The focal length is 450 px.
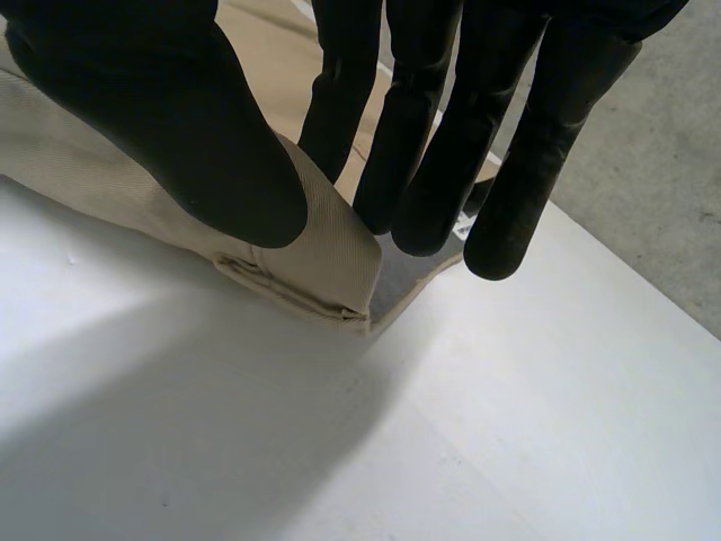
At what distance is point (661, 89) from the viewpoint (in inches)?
21.48

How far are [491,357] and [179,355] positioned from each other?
0.550 feet

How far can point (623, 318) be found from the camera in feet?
1.39

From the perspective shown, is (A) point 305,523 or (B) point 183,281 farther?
(B) point 183,281

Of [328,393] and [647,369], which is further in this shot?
[647,369]

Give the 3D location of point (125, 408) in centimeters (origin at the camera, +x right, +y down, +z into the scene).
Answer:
(-6.9, 4.2, 13.2)

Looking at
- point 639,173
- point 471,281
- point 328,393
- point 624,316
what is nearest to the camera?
point 328,393

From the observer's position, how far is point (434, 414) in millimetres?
194

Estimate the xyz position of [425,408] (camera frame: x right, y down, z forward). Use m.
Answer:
(0.030, 0.062, 0.193)

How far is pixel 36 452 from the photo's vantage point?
0.12m

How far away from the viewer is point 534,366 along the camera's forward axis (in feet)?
0.86

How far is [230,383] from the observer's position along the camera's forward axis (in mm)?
154

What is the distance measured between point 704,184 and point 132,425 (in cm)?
67.2

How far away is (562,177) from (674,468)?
0.45 metres

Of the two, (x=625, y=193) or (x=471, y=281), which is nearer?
(x=471, y=281)

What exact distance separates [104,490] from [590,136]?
2.166 feet

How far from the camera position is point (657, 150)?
0.56 m

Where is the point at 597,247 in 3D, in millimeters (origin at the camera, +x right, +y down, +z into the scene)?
(323, -26, 592)

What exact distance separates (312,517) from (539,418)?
142 millimetres

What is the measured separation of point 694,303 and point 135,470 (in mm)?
695

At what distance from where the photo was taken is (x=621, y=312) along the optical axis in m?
0.43

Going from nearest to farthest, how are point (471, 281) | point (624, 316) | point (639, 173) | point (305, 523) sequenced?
point (305, 523) → point (471, 281) → point (624, 316) → point (639, 173)

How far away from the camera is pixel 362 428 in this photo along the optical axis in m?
0.17
